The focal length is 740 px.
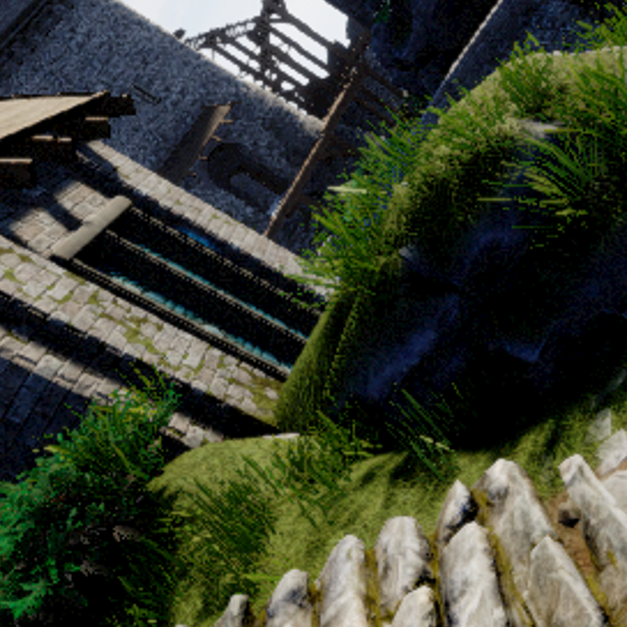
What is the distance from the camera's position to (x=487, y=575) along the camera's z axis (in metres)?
3.69

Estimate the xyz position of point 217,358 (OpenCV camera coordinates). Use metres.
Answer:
(-0.99, 0.48, 8.78)

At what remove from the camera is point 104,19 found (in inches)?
1526

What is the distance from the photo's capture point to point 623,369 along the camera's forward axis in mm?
4442

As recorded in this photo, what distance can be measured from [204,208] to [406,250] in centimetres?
681

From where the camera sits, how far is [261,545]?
5.21m

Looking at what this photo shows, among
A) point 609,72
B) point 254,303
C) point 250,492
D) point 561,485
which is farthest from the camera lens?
point 254,303

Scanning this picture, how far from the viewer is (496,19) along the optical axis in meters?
16.5

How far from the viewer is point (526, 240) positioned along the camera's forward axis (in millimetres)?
5116

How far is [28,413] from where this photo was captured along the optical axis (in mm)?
7643

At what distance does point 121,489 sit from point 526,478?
316 centimetres

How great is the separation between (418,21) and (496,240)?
718 inches

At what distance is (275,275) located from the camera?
11631 millimetres

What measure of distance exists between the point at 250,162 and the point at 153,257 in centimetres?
3103

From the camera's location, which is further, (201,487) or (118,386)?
(118,386)

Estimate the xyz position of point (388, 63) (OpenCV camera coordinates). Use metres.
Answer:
(2.44, -7.93, 22.87)

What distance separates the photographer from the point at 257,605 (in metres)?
5.13

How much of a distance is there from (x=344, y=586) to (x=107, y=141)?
35.7 metres

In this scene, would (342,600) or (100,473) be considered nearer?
(342,600)

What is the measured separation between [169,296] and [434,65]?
15.4 metres

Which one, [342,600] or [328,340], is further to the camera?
[328,340]

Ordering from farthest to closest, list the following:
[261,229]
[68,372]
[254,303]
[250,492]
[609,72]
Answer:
1. [261,229]
2. [254,303]
3. [68,372]
4. [250,492]
5. [609,72]

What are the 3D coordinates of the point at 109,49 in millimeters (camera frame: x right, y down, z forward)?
(-9645, -13138, 38461)
